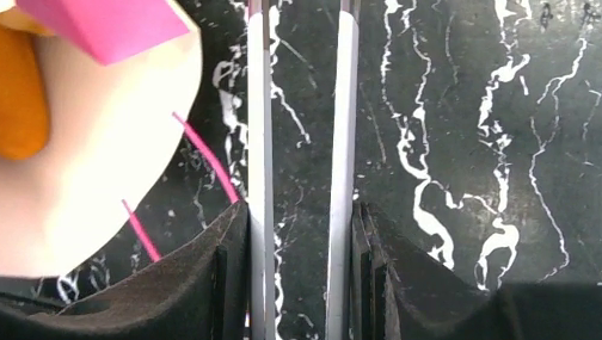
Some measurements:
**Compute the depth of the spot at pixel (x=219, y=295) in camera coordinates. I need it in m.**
0.093 meters

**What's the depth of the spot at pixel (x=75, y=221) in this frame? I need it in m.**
0.359 meters

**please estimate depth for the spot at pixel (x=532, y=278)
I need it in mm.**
304 millimeters

